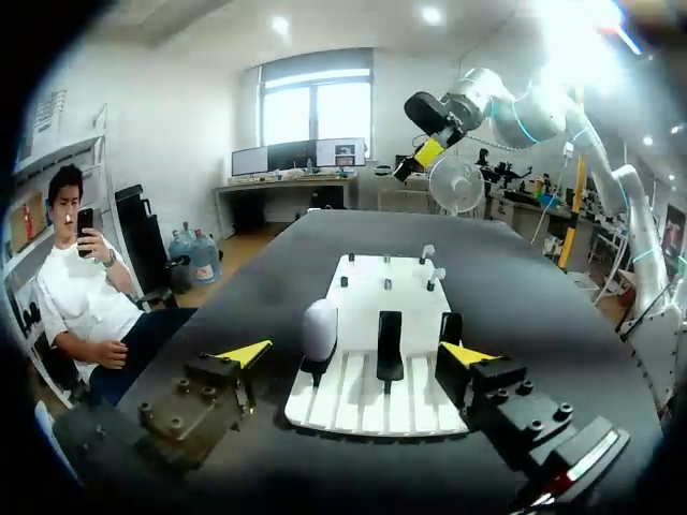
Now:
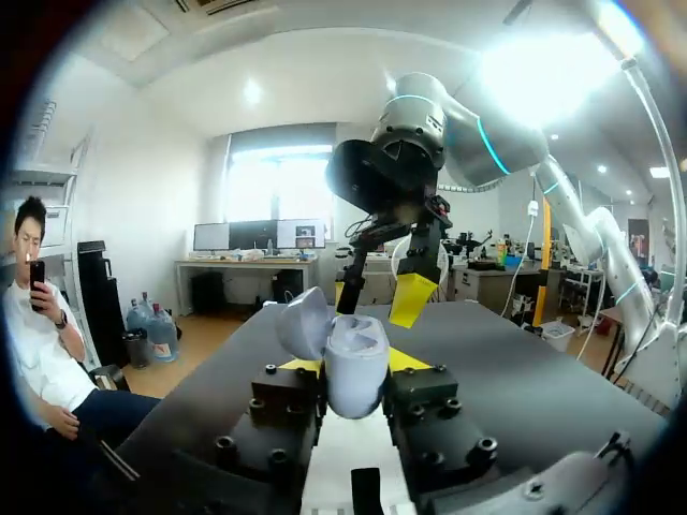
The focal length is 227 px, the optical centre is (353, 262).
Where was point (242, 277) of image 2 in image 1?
[282, 195]
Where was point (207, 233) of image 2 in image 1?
[245, 158]
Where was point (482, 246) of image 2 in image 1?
[521, 180]
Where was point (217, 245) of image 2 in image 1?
[255, 168]
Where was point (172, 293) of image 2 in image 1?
[212, 217]
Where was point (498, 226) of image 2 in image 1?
[538, 163]
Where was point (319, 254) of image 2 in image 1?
[359, 172]
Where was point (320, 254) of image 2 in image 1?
[360, 172]
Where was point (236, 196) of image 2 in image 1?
[273, 121]
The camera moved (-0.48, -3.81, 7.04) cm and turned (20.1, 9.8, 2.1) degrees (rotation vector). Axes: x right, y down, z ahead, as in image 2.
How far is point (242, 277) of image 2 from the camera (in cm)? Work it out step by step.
Match in image 1: (282, 195)
Lens distortion: too large to triangulate
Depth by eye ≈ 278.5 cm
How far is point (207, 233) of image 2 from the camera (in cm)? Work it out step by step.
Match in image 1: (245, 158)
Lens distortion: too large to triangulate
Depth by eye ≈ 239.2 cm
